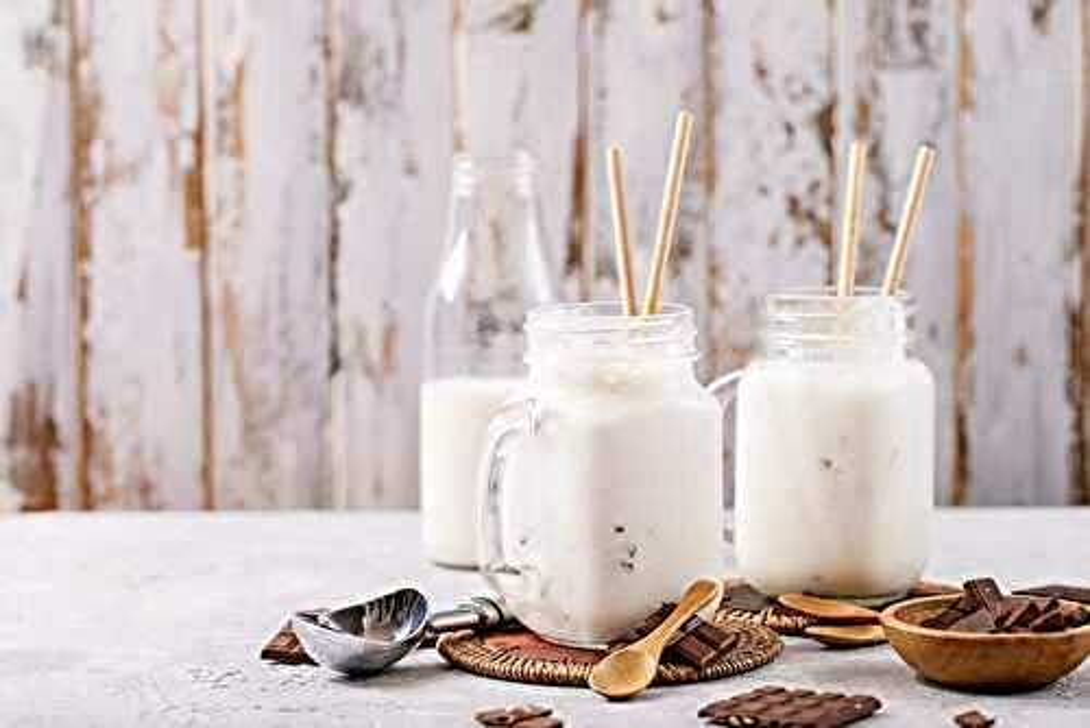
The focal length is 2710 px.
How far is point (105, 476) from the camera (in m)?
1.628
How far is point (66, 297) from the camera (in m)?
1.610
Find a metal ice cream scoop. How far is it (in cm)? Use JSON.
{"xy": [386, 628], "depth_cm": 110.1}
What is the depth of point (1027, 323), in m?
1.598
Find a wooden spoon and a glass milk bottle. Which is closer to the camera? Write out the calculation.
Wooden spoon: at (648, 648), depth ≈ 105.4 cm
Glass milk bottle: at (474, 341), depth ≈ 131.5 cm
Comparison: 105.4 < 131.5
Closer to the camera: wooden spoon
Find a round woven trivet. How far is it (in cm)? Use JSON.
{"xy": [578, 663], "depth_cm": 107.1}
